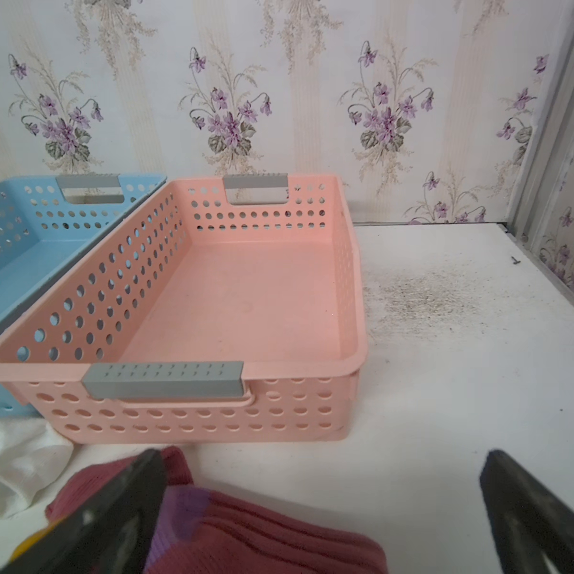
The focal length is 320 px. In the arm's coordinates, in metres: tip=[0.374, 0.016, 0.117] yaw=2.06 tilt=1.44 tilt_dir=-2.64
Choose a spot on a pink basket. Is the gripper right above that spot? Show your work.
Pink basket: pixel (210, 280)
Going straight down, the gripper lands: below the picture
Offset right in the picture ≈ -0.128 m
Offset up in the picture ≈ 0.253 m
Picture right, in the arm's axes = (cos(yaw), sin(yaw)) = (cos(2.06), sin(2.06)) = (-0.470, 0.883)
Picture up, in the arm's axes = (-sin(yaw), cos(yaw)) = (-0.883, -0.470)
Move = offset right × picture right + offset up × picture up = -0.128 × (-0.470, 0.883) + 0.253 × (-0.883, -0.470) = (-0.163, -0.232) m
New position = tip + move = (0.374, 0.016) + (-0.163, -0.232) = (0.211, -0.216) m
Distance to move = √((-0.163)² + (-0.232)²) = 0.284 m
Lined up (within 0.02 m)? 0.284 ≥ 0.02, so no
